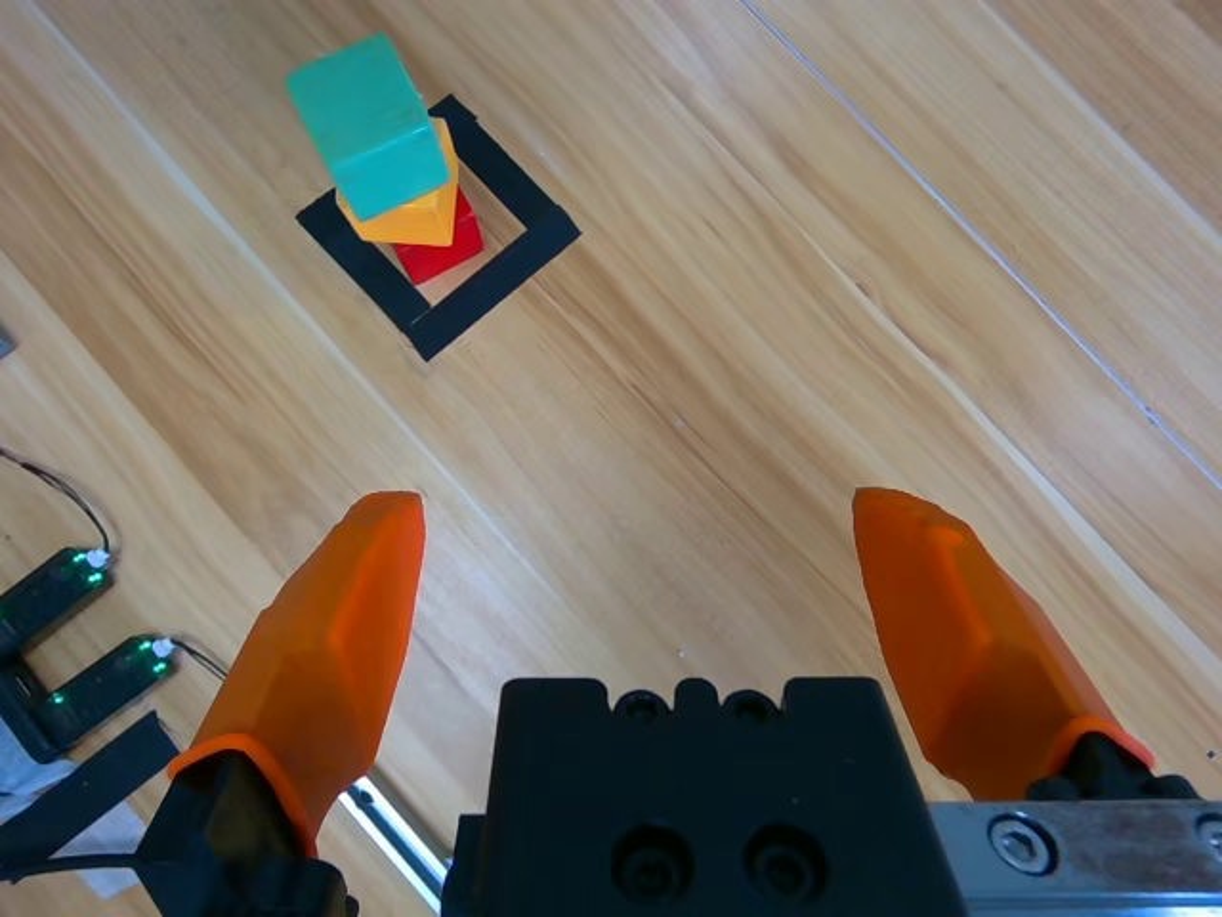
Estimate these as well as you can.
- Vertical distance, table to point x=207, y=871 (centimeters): 28.0
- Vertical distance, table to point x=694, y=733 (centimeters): 28.5
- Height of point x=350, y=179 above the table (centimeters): 10.9
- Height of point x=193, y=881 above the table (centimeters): 28.1
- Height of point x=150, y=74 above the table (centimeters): 0.0
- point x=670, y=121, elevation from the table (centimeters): 0.0
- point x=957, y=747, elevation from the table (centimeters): 25.5
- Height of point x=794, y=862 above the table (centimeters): 29.3
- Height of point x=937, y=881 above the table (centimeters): 29.7
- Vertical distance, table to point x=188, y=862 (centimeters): 28.3
